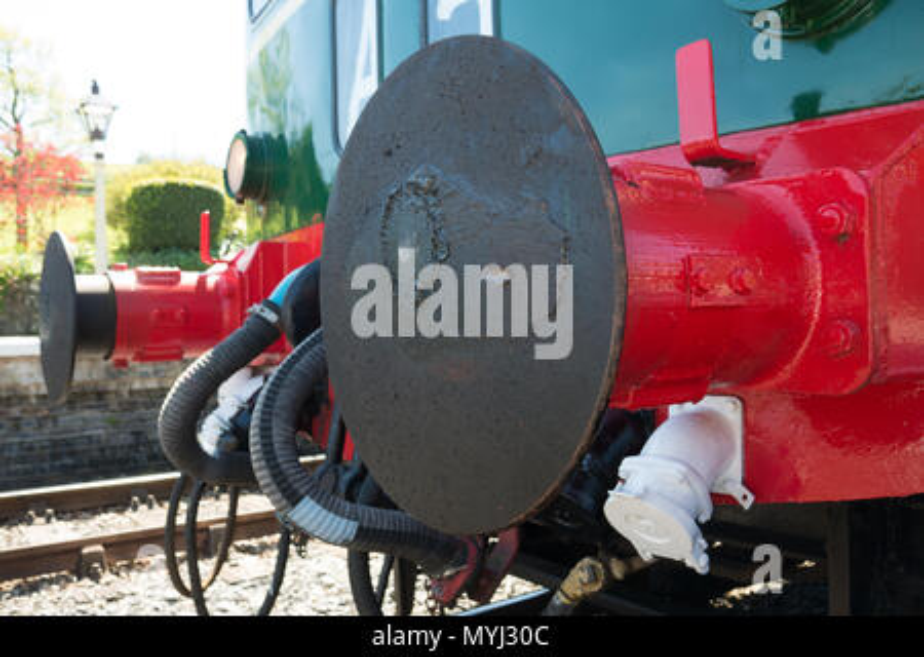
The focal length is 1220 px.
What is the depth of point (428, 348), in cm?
125.9
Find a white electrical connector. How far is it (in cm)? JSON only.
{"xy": [680, 481], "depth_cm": 127.6}
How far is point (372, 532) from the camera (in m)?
1.659
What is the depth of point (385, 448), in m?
1.344
